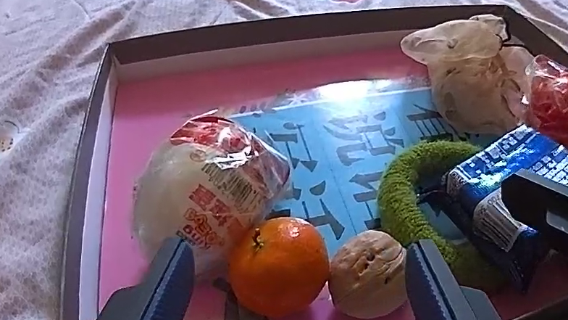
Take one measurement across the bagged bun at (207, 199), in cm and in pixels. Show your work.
Real span ≈ 4.7 cm
Edges: (150, 157), (248, 230)
Apparent span = √((248 − 150)² + (230 − 157)²) = 122 px
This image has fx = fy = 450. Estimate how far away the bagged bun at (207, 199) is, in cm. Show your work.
Distance = focal length × real span ÷ apparent span = 450 × 4.7 ÷ 122 = 17.3 cm
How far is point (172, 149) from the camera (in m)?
0.170
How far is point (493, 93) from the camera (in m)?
0.235
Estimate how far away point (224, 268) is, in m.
0.164
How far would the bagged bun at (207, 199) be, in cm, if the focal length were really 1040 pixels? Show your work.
Distance = focal length × real span ÷ apparent span = 1040 × 4.7 ÷ 122 = 40.1 cm
